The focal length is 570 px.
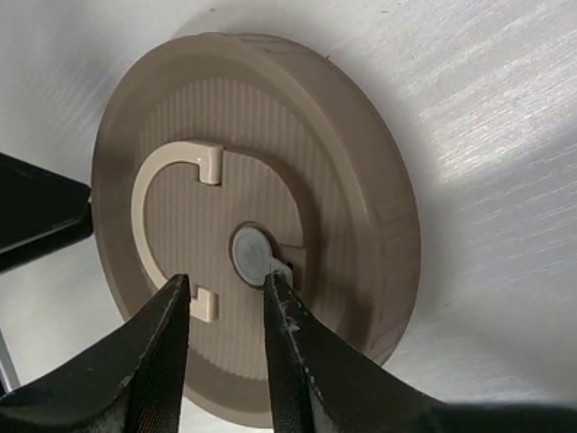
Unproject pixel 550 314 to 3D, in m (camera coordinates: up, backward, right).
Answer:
(-0.021, -0.127, 0.056)

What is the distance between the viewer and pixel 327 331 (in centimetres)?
10.4

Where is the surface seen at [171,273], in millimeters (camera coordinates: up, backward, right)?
(-18, -179, -37)

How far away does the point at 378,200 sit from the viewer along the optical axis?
13.0cm

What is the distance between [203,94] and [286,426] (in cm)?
9.5

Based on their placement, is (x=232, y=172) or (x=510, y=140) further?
(x=232, y=172)

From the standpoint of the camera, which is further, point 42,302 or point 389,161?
point 42,302

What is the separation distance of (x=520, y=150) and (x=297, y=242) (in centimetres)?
5.4

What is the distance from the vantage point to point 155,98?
0.169 meters

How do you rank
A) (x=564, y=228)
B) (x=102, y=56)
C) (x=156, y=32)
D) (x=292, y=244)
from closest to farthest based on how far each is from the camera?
(x=564, y=228), (x=292, y=244), (x=156, y=32), (x=102, y=56)

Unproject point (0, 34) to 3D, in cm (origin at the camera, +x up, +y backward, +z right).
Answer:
(8.6, -25.6, -13.6)

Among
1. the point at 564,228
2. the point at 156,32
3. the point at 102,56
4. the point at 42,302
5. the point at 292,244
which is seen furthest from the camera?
the point at 42,302

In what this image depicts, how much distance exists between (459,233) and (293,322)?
0.167 ft

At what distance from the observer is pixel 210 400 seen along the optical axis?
17.5 cm

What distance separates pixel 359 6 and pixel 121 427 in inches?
4.49

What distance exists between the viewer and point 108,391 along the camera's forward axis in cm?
7.3

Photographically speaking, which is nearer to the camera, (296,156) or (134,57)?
(296,156)

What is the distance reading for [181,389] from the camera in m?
0.124

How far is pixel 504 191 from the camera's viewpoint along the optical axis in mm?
128

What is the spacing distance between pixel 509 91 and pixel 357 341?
0.066 meters

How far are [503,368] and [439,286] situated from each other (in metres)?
0.023

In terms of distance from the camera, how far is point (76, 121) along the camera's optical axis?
9.01 inches

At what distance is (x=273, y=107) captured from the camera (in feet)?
0.468
